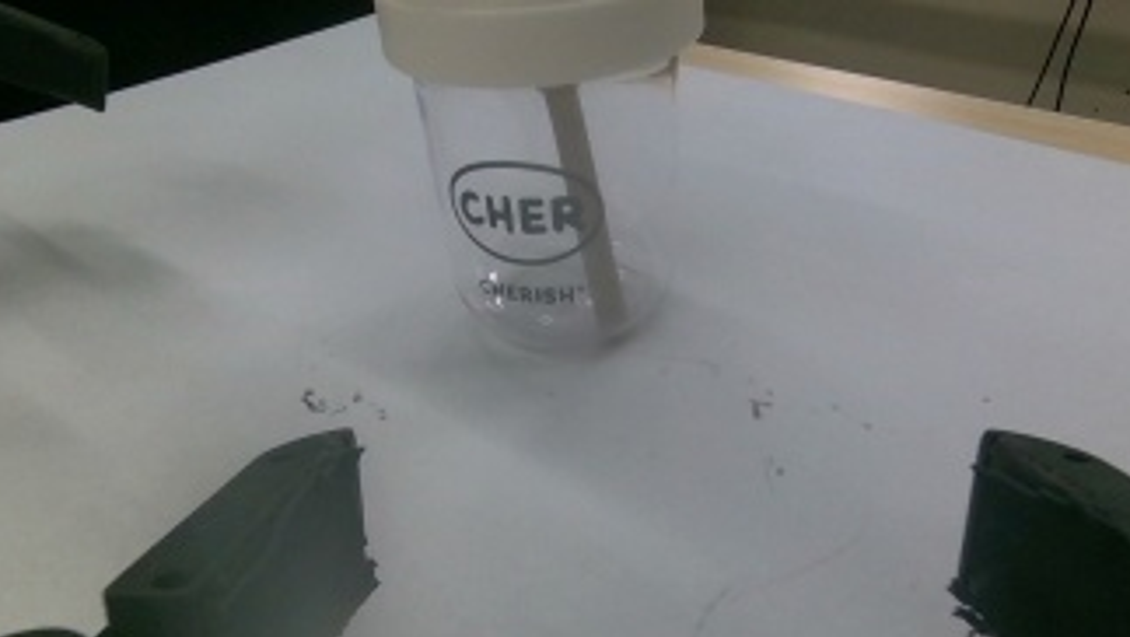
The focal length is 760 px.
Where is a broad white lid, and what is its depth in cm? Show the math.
Pixel: (456, 43)
Endpoints: (386, 43), (687, 43)
Size in pixels = 687 - 386 = 301 px
True size ≈ 7.2 cm
Distance from the camera = focal length * true size / size in pixels = 760 * 7.2 / 301 = 18.2 cm
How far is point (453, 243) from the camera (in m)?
0.226
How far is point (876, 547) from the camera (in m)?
0.175
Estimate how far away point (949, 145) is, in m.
0.334
